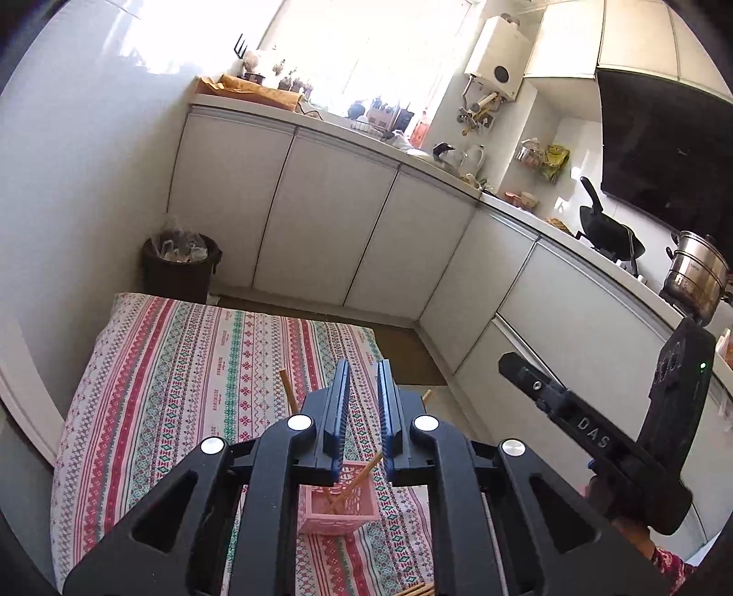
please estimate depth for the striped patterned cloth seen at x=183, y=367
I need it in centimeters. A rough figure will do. 39 cm
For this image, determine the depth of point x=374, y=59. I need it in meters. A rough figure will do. 1.18 m
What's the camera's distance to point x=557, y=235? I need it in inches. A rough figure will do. 28 in
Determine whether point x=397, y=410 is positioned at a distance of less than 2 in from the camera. no
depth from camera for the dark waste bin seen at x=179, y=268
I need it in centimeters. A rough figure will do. 67 cm
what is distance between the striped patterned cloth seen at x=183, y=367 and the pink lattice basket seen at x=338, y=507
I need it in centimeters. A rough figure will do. 32 cm
